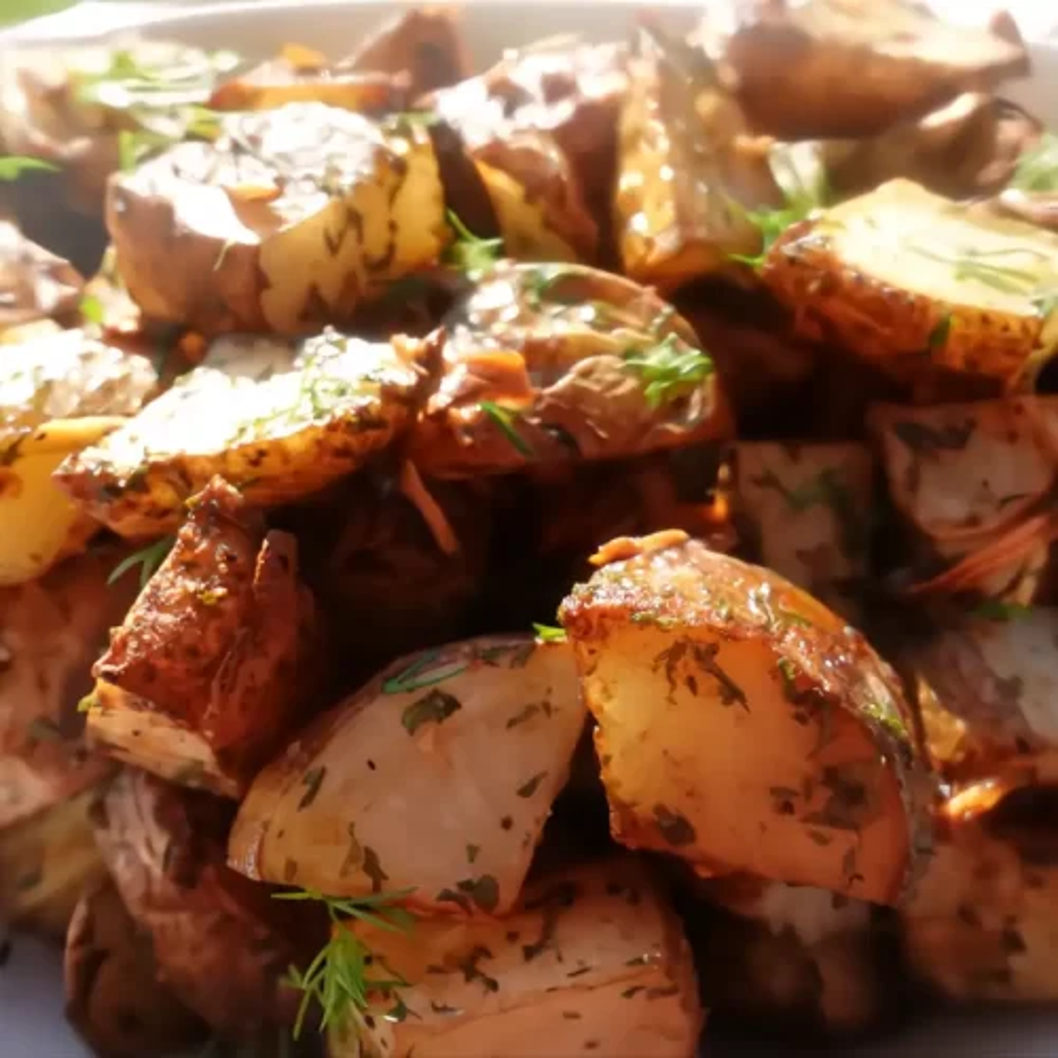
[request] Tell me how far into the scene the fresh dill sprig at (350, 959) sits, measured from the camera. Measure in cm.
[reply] Around 20.2 centimetres.
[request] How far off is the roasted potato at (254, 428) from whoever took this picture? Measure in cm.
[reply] Around 21.2 centimetres.
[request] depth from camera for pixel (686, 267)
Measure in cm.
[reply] Around 23.8 centimetres.
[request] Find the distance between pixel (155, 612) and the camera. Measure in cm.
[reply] Around 20.5 centimetres.
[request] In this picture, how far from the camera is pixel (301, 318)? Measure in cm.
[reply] Around 23.3 centimetres.
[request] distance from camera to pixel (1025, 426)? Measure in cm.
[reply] Around 22.3 centimetres.
